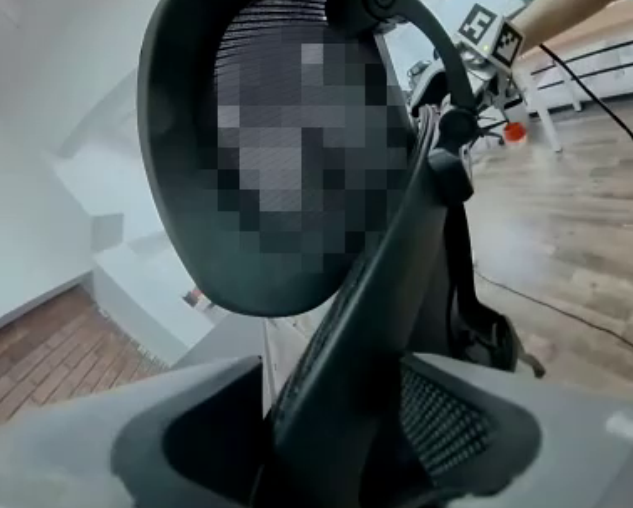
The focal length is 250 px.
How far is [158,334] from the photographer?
4.192 ft

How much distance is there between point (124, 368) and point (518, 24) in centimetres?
169.0

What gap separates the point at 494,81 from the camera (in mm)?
250

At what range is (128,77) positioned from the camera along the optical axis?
102.0 cm

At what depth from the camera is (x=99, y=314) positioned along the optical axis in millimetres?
1108

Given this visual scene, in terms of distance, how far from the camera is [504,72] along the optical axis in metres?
0.233

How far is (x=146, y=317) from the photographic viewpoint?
1.241 metres

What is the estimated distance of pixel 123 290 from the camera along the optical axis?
1175 millimetres

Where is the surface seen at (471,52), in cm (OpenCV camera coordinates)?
(21.0, -26.8, 24.4)

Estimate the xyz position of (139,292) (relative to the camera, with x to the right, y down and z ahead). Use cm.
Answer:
(-101.3, 23.9, 129.3)

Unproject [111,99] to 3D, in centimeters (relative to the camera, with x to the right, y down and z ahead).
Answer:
(-120.0, -85.5, 106.4)

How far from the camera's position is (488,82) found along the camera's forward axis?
0.252 metres

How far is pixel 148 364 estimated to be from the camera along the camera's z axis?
1191 millimetres
